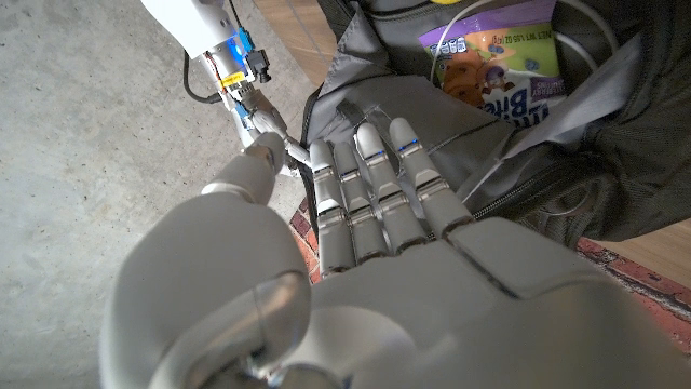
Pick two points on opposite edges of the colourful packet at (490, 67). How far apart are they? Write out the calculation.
Actual size ≈ 13.0 cm
Opposite edges: (436, 73), (557, 60)
Size in the image = √((557 − 436)² + (73 − 60)²) = 122 px
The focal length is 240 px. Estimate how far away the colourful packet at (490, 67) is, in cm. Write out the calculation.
Distance = focal length × actual size / size in the image = 240 × 13.0 / 122 = 25.6 cm
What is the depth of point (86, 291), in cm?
78.4
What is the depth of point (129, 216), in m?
0.769
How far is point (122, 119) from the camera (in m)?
0.667
